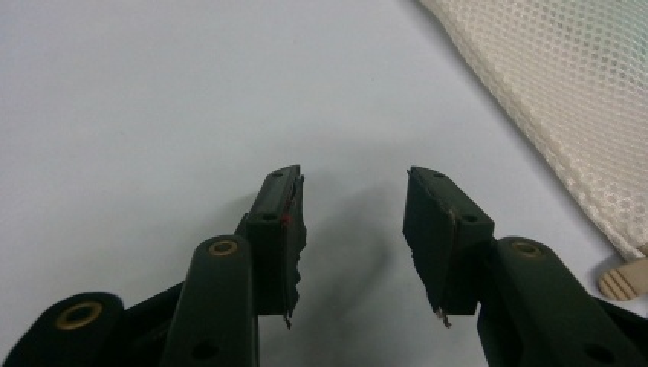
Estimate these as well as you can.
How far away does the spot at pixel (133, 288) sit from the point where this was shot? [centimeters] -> I'd estimate 11.2cm.
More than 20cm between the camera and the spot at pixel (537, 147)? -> No
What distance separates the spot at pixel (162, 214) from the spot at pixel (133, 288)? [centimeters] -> My estimate is 2.7cm.
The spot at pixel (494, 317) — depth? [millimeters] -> It's about 67mm away.
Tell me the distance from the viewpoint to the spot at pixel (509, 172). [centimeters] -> Roughly 13.3cm from the viewpoint.
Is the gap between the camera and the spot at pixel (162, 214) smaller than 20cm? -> Yes
